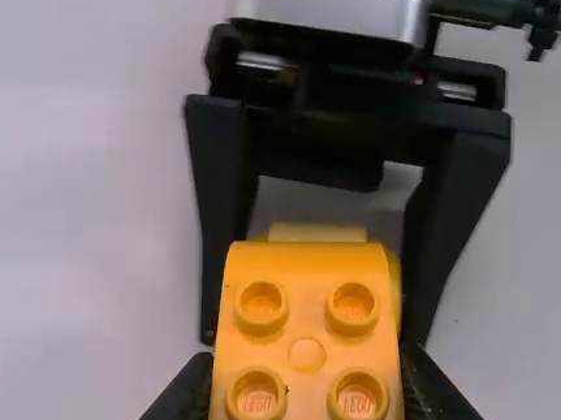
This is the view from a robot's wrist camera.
Pick the farther one: the surface at (x=163, y=272) or the surface at (x=427, y=255).
The surface at (x=163, y=272).
Pick the farther one: the surface at (x=60, y=254) or the surface at (x=234, y=113).
The surface at (x=60, y=254).
Pick the farther one: the surface at (x=72, y=48) or the surface at (x=65, y=189).
The surface at (x=72, y=48).
How far off is the surface at (x=551, y=394) from whoever took this picture?
171 mm.
Kindly provide the distance between the surface at (x=551, y=394) and the surface at (x=65, y=189).
212 mm.
Straight-line distance, the surface at (x=72, y=48) to the surface at (x=60, y=254)?
154 mm.
